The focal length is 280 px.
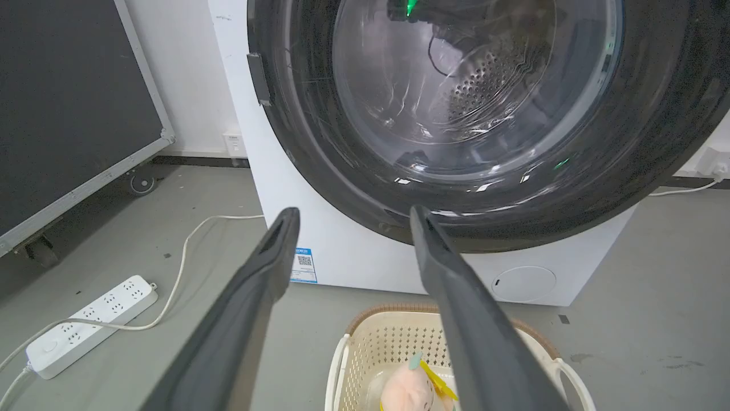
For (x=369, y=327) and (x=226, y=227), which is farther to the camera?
(x=226, y=227)

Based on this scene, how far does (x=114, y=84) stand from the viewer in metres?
0.808

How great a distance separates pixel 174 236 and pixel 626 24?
1044 mm

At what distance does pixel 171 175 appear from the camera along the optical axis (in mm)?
1141

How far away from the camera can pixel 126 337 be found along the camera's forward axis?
1.855 ft

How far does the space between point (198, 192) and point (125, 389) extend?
26.76 inches

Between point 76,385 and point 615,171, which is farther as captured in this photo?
point 76,385

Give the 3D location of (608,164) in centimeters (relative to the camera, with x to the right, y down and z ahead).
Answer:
(29.3, -4.0, 31.6)

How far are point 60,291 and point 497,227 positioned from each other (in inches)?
39.92

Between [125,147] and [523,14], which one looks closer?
[523,14]

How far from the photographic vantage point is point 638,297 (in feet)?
1.910

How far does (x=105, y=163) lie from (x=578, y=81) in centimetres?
114.6

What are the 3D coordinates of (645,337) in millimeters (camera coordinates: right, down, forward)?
(564, 274, 512)

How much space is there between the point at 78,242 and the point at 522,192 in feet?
3.909

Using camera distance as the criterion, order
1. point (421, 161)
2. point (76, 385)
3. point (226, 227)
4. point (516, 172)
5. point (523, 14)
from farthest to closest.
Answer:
point (226, 227) → point (76, 385) → point (421, 161) → point (516, 172) → point (523, 14)

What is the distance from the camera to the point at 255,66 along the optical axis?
0.321 metres

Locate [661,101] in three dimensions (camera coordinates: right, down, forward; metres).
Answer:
(0.316, -0.102, 0.270)

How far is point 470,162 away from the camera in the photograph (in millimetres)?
409

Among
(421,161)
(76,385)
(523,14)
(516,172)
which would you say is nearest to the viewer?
(523,14)

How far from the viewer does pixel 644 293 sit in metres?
0.590

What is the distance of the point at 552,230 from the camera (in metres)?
0.369

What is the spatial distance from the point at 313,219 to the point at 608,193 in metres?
0.428

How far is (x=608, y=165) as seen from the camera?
31.6 cm
